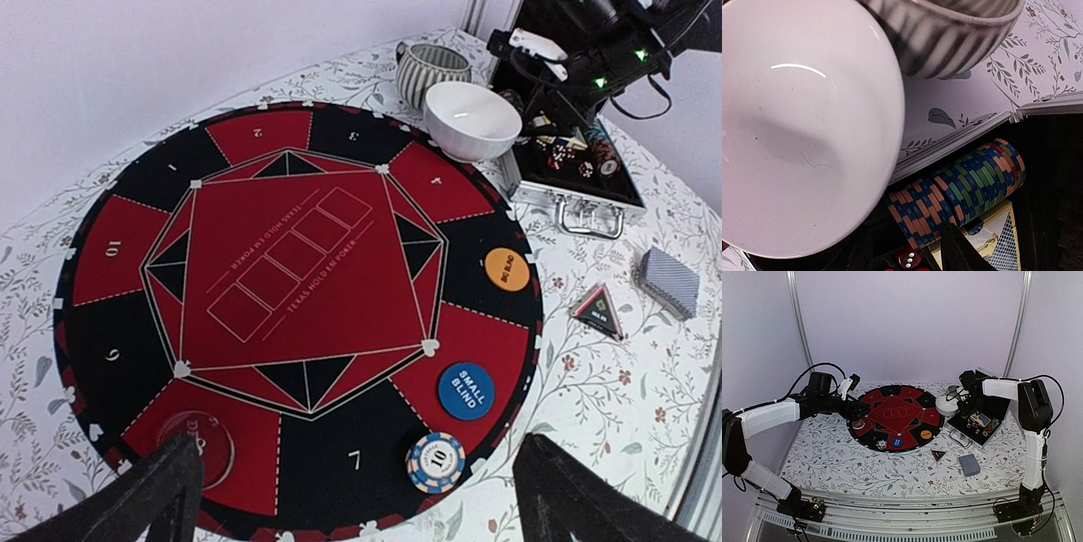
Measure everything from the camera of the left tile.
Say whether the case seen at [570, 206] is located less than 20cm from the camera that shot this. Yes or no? No
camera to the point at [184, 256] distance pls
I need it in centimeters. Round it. 33cm from the camera.
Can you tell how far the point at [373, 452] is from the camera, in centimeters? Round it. 26cm from the camera.
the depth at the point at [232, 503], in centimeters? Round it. It's 23cm away.
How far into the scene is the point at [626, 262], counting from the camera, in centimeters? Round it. Roughly 39cm from the viewpoint.
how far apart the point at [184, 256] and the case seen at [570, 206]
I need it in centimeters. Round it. My estimate is 43cm.
